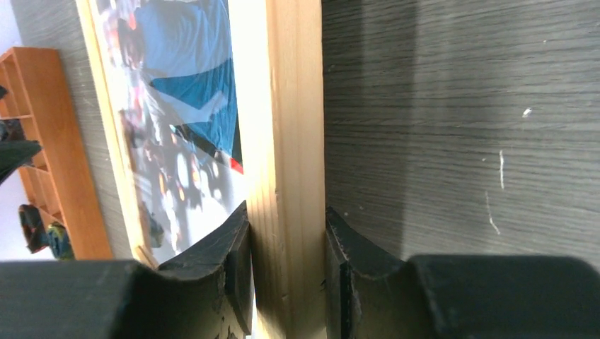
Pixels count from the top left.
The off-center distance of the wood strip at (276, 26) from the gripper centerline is 0.3 centimeters to the left.
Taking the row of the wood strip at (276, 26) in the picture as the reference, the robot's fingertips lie below it.
